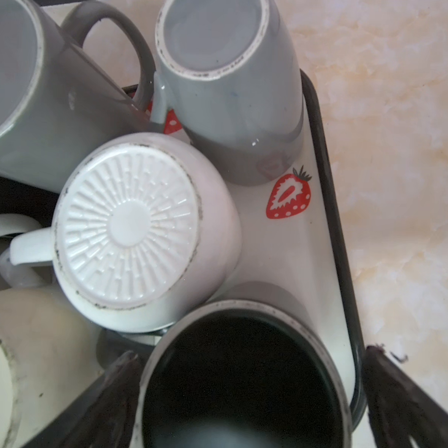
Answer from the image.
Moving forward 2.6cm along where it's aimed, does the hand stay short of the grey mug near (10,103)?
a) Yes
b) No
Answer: a) Yes
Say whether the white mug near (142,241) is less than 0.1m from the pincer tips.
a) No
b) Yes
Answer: b) Yes
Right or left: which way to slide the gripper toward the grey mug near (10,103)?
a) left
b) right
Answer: a) left
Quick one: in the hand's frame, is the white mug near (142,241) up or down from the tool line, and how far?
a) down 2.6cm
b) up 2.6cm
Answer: b) up 2.6cm
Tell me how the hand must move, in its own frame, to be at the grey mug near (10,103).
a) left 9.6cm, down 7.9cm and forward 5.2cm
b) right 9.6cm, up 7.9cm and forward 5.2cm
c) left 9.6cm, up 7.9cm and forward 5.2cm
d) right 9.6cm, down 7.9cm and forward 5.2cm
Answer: c) left 9.6cm, up 7.9cm and forward 5.2cm
